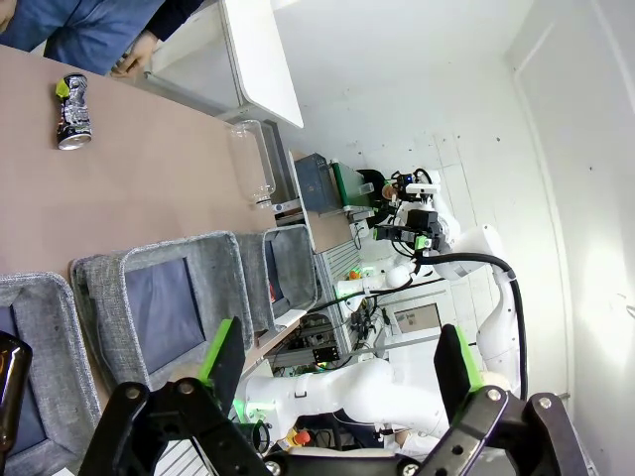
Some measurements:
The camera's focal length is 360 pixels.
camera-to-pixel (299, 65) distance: 2.82 m.
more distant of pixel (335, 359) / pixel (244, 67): Pixel (335, 359).
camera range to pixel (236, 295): 0.64 m.
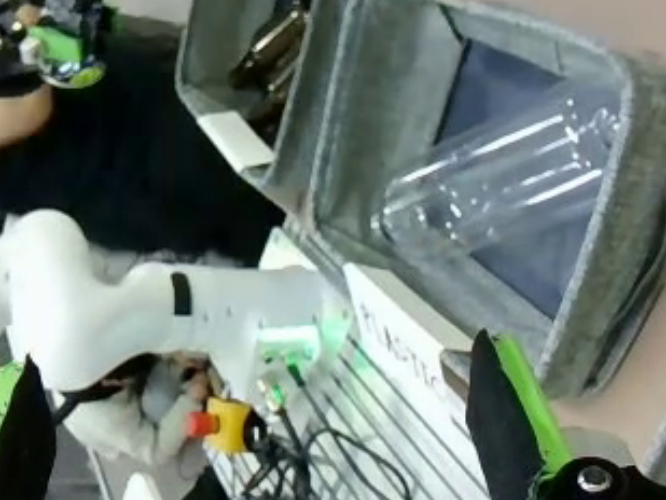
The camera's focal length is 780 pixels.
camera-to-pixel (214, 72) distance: 0.93 m.
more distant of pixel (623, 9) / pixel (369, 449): Pixel (369, 449).
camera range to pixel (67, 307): 0.89 m.
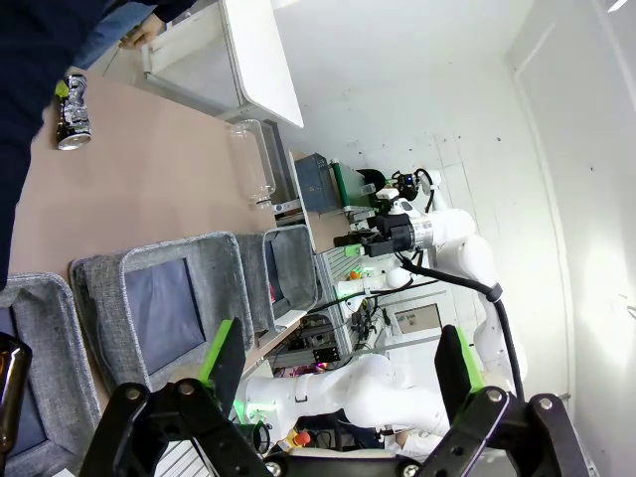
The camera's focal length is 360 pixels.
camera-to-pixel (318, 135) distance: 3.59 m.
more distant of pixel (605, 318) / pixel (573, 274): Pixel (573, 274).
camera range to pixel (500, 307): 0.72 m.
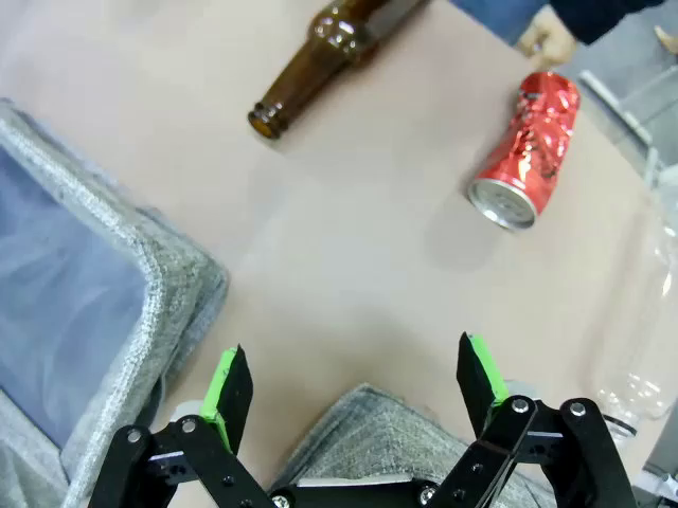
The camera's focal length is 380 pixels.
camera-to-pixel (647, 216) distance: 0.29 m.
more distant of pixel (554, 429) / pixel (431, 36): Pixel (431, 36).
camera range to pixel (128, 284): 0.22 m.
